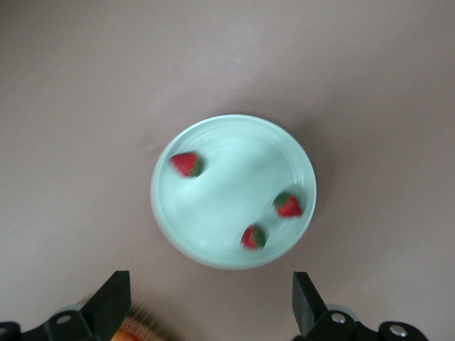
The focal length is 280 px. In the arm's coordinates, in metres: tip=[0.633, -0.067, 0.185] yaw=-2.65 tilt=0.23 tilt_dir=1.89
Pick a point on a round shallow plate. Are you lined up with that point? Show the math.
Round shallow plate: at (254, 161)
Going straight down, the gripper lands at: (227, 175)
Gap right in the picture ≈ 0.034 m
Gap up in the picture ≈ 0.018 m
Picture right, in the arm's axes = (cos(yaw), sin(yaw)) = (cos(-2.65), sin(-2.65)) = (-0.882, -0.472)
Picture up, in the arm's axes = (-sin(yaw), cos(yaw)) = (0.472, -0.882)
Move = gap right · picture right + gap up · picture up = 0.034 · (-0.882, -0.472) + 0.018 · (0.472, -0.882) = (-0.021, -0.032) m
New position = tip + move = (0.633, -0.067) + (-0.021, -0.032) = (0.612, -0.099) m
Length of the move = √((-0.021)² + (-0.032)²) = 0.038 m
Lined up (within 0.02 m)? 0.038 ≥ 0.02, so no
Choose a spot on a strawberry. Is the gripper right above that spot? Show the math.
Strawberry: at (286, 204)
Going straight down, the gripper lands at: (227, 175)
Gap right in the picture ≈ 0.073 m
Gap up in the picture ≈ -0.030 m
Picture right, in the arm's axes = (cos(yaw), sin(yaw)) = (cos(-2.65), sin(-2.65)) = (-0.882, -0.472)
Picture up, in the arm's axes = (-sin(yaw), cos(yaw)) = (0.472, -0.882)
Move = gap right · picture right + gap up · picture up = 0.073 · (-0.882, -0.472) + (-0.030) · (0.472, -0.882) = (-0.079, -0.008) m
New position = tip + move = (0.633, -0.067) + (-0.079, -0.008) = (0.554, -0.075) m
Length of the move = √((-0.079)² + (-0.008)²) = 0.079 m
Lined up (within 0.02 m)? 0.079 ≥ 0.02, so no
